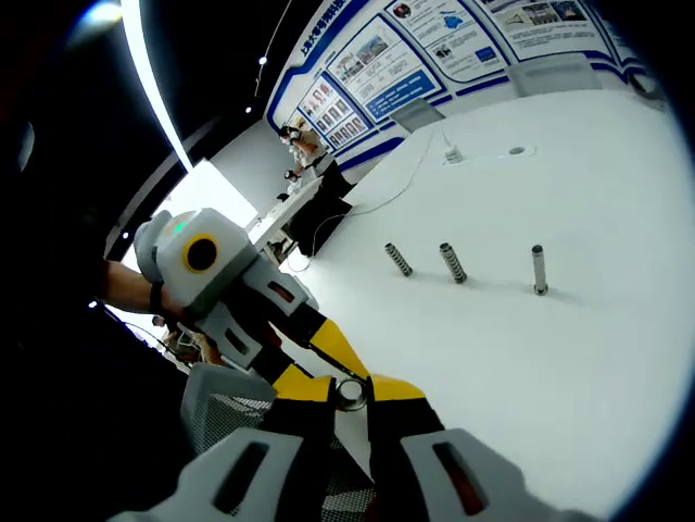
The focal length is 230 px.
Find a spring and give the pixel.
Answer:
(350, 393)

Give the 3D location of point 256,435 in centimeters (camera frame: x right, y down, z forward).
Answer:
(-2.8, 5.0, 5.0)

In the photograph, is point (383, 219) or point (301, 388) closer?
point (301, 388)

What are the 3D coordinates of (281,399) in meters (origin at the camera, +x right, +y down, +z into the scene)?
(-0.027, 0.051, 0.076)

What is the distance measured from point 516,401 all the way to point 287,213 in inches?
84.92

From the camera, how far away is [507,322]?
0.603 feet

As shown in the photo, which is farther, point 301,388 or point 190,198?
point 190,198

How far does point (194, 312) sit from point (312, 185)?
2218 mm

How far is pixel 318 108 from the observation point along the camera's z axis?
282.5cm

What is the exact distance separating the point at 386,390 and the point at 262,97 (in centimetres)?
489.6

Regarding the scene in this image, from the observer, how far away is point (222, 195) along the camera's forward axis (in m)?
3.731

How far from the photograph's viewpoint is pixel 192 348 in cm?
285.3

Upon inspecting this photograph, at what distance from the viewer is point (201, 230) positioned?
0.121 metres

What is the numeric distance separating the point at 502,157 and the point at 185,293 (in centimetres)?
56.5

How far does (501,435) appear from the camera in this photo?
0.379 ft

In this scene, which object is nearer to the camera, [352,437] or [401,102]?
[352,437]

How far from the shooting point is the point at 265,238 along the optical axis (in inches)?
76.47

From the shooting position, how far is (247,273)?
0.551 feet
